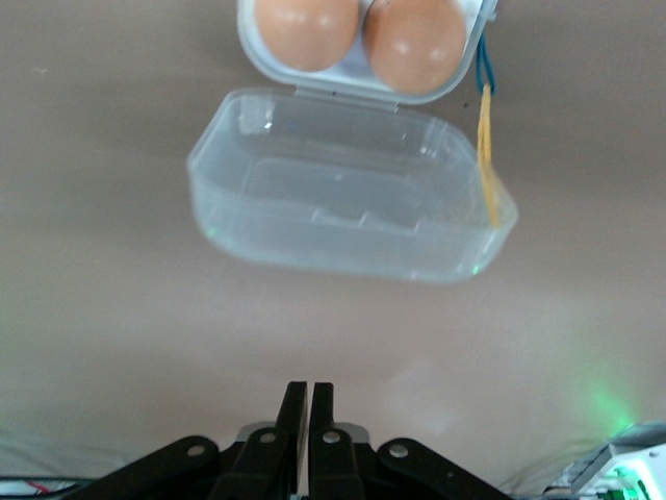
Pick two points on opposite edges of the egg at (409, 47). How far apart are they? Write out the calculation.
Physical size ≈ 4.2 cm
Opposite edges: (364, 47), (464, 47)
Size in the image = 464 - 364 = 100 px
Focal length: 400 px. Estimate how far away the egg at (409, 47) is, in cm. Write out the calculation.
Depth = focal length * physical size / size in the image = 400 * 4.2 / 100 = 16.8 cm
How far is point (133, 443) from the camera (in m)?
0.50
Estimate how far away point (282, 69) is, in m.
0.18
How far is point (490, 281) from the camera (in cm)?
32.2
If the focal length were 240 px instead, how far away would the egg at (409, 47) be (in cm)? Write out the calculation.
Depth = focal length * physical size / size in the image = 240 * 4.2 / 100 = 10.1 cm
